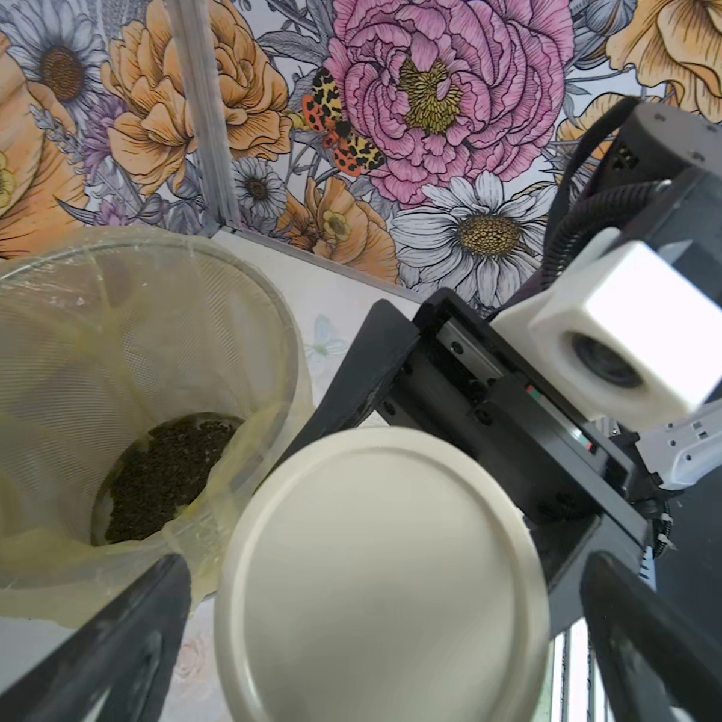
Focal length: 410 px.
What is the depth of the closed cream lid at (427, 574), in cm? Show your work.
Real size ≈ 7.3 cm
Opposite edges: (222, 574), (543, 574)
Size in the image = 543 - 222 = 321 px
Depth = focal length × real size / size in the image = 410 × 7.3 / 321 = 9.3 cm
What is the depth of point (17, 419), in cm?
34.2
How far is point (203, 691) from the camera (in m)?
0.40
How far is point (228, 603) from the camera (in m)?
0.09
